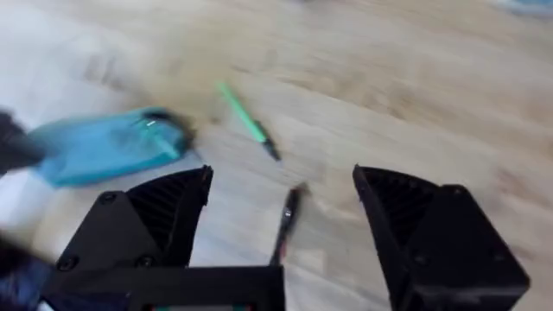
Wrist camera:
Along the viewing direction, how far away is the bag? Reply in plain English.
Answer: I'd estimate 40cm.
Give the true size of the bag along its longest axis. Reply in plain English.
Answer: Roughly 18cm at its longest.
